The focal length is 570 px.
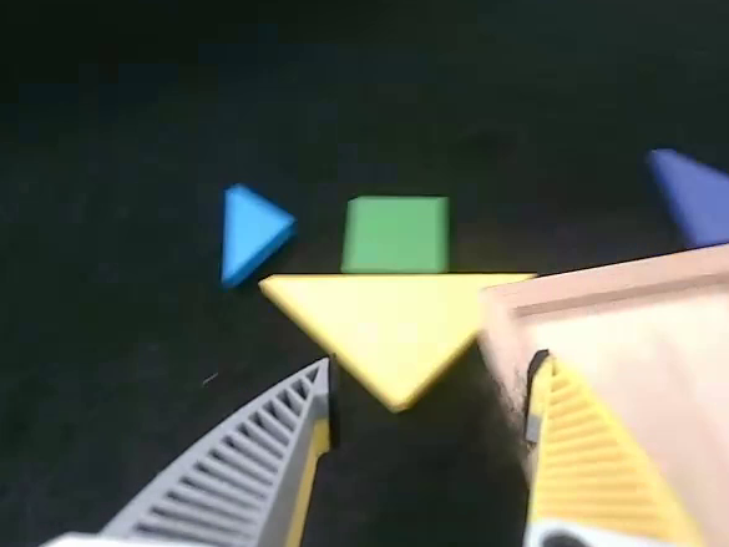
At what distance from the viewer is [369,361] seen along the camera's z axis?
182 millimetres

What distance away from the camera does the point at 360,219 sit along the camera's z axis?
210 millimetres

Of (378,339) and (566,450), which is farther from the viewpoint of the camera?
(378,339)

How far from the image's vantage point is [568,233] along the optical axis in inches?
8.22

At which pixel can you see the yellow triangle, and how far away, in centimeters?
(384, 319), 18.9 centimeters

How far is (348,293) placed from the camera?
195 mm

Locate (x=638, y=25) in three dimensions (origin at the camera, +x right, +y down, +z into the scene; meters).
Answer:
(0.126, -0.114, 0.263)

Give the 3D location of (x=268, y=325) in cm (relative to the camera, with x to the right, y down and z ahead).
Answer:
(-3.4, 1.9, 20.1)

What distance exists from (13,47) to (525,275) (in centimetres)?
29.2

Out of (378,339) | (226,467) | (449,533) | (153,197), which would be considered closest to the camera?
(226,467)

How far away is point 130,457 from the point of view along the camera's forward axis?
0.596 feet

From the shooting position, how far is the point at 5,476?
18.3cm

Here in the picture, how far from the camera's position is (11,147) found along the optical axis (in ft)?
0.861

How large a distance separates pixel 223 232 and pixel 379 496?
116 millimetres

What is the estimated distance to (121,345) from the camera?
0.203 metres

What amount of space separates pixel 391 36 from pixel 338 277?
0.461 ft

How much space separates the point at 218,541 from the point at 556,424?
6.0cm

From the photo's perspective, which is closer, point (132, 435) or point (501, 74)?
point (132, 435)
